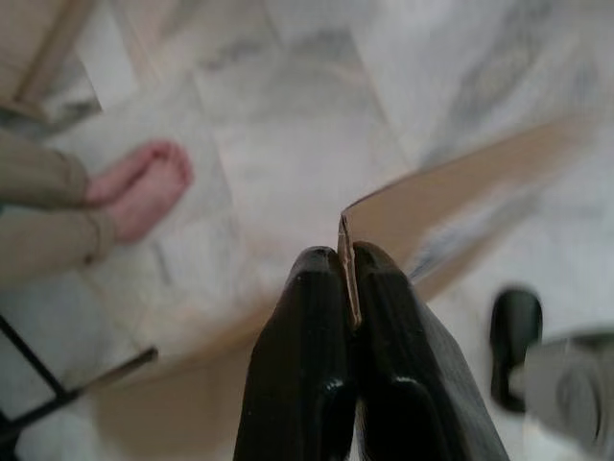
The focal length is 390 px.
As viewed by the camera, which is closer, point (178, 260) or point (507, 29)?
point (507, 29)

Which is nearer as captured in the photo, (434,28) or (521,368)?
(521,368)

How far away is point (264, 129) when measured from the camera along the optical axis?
2.495 feet

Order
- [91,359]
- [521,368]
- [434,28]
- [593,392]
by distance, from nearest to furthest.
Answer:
[593,392] → [521,368] → [434,28] → [91,359]

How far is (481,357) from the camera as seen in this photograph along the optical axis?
2.005 feet

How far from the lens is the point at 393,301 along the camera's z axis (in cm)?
6.8

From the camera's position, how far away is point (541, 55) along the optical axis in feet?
2.116

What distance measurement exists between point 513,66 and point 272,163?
44.9 cm

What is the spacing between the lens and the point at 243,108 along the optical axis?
0.780 m

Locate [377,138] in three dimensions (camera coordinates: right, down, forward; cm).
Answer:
(11.9, -16.4, 69.4)

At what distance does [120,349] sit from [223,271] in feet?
0.968

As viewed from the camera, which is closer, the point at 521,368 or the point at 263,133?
the point at 521,368

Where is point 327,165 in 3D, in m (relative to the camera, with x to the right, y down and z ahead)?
(0.031, -0.119, 0.714)

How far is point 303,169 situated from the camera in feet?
2.388

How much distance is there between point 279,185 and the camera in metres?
0.739

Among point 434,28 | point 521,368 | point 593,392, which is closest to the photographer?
point 593,392

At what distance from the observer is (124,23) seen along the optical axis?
34.58 inches

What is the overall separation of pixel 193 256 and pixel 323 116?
374 mm

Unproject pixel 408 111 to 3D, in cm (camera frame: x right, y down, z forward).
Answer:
(17.2, -20.9, 68.5)

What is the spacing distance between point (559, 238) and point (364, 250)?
0.639 metres

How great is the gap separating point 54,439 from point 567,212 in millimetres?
1105

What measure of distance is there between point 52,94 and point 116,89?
0.582ft

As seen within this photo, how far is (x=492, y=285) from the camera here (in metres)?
0.616
